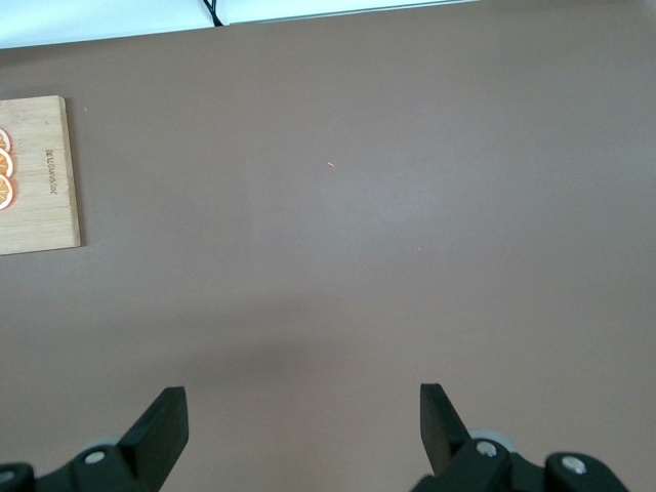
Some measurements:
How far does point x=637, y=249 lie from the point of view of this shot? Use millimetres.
Depth: 641 millimetres.

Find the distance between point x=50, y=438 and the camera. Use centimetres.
It's 64.0 centimetres away.

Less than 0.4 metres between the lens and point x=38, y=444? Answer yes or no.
no

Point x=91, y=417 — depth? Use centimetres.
About 64.0 centimetres.

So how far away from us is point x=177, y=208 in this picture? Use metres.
0.637 metres, roughly.

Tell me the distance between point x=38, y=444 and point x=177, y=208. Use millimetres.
It comes to 446 millimetres.

